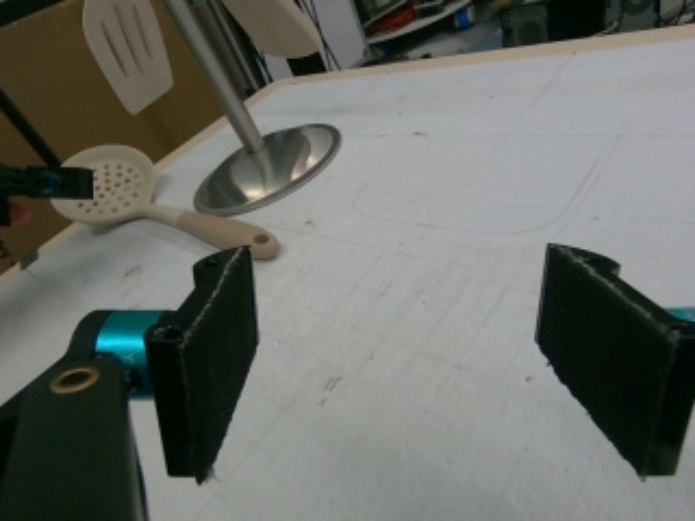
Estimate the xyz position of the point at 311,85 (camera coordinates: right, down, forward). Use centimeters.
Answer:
(-4.5, -21.9, 59.1)

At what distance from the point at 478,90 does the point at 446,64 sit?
0.095 meters

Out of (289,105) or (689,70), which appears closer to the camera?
(689,70)

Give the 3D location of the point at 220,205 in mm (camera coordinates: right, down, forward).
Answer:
(-108, -47, 402)

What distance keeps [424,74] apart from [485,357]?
354mm

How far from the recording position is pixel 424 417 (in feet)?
0.597

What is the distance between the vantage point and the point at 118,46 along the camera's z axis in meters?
0.376

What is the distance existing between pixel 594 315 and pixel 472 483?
0.327 ft

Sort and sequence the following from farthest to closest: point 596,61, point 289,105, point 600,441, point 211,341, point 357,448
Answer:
point 289,105 → point 596,61 → point 357,448 → point 600,441 → point 211,341

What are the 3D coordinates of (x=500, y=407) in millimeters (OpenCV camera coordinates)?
(57, 54, 174)

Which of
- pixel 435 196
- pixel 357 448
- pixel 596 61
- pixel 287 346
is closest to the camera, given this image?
pixel 357 448

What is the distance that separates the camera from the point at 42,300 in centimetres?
40.0

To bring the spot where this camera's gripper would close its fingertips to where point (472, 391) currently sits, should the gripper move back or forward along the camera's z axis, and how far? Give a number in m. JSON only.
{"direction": "forward", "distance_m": 0.070}

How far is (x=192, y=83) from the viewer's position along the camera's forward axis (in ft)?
6.456

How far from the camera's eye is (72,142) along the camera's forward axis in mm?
1735

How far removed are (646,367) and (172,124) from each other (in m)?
2.124

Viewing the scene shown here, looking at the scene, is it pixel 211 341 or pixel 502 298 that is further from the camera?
pixel 502 298

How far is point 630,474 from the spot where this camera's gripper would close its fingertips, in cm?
10.1

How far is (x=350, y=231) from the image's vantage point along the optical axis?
0.989 feet

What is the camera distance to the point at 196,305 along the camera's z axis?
0.260ft

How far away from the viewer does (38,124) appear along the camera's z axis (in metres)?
1.654

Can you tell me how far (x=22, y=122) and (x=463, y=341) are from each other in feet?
6.303

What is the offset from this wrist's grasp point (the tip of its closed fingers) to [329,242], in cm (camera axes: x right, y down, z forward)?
(-2.1, -1.8, 19.0)

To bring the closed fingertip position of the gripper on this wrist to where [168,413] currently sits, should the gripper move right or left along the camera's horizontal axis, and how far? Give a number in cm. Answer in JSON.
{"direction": "left", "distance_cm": 3.6}

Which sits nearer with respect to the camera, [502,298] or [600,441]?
[600,441]

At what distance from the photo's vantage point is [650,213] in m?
0.218

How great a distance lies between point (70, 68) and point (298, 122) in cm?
160.0
